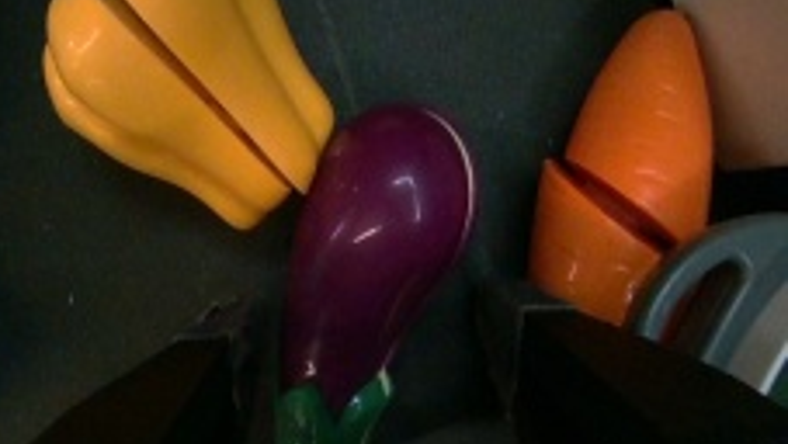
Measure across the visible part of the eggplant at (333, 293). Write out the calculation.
Real size: about 3.0 cm
Edge pixels: (289, 273), (409, 329)
Size in pixels = sqrt((409 - 289)^2 + (329 - 273)^2) = 132 px
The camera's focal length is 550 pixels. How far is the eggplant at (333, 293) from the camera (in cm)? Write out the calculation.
Distance = focal length * real size / size in pixels = 550 * 3.0 / 132 = 12.5 cm
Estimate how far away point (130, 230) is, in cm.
15.4
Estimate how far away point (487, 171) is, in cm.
15.4
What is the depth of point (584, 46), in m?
0.15
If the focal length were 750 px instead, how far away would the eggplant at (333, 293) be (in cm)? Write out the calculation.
Distance = focal length * real size / size in pixels = 750 * 3.0 / 132 = 17.0 cm
